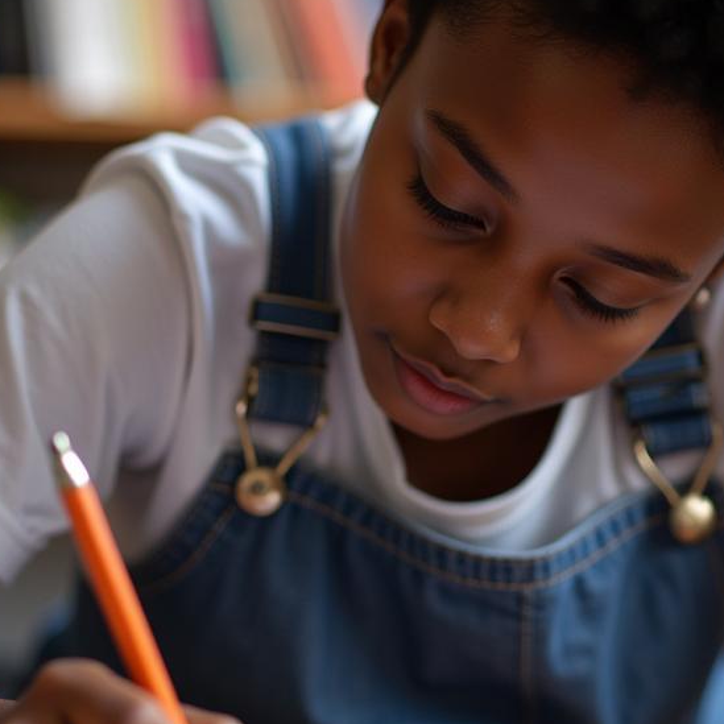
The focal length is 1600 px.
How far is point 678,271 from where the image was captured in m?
0.79

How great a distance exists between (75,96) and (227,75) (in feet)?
0.61

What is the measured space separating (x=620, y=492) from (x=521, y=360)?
0.76 ft

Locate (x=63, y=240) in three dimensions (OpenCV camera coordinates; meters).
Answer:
(-0.17, -0.07, 0.96)

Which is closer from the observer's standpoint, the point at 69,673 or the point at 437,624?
the point at 69,673

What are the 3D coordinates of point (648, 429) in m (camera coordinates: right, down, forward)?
(0.18, 0.04, 1.01)

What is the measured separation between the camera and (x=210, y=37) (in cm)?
199

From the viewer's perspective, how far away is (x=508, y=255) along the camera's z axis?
0.76 m

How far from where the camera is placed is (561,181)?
74 cm

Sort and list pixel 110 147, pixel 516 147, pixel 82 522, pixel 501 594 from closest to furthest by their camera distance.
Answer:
pixel 82 522
pixel 516 147
pixel 501 594
pixel 110 147

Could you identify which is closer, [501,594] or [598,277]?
[598,277]

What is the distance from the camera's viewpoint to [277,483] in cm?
97

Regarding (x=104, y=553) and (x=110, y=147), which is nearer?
(x=104, y=553)

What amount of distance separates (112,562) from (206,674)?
1.44ft

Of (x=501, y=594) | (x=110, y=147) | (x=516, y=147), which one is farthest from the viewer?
(x=110, y=147)

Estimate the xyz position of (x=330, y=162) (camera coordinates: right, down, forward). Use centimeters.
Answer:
(-2, -13, 104)

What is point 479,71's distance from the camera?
77cm

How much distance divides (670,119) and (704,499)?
1.10 feet

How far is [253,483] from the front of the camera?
3.18ft

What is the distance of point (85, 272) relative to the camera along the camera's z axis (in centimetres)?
95

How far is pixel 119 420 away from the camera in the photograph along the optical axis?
0.97m

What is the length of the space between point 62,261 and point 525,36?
1.06 ft

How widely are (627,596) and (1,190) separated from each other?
54.8 inches
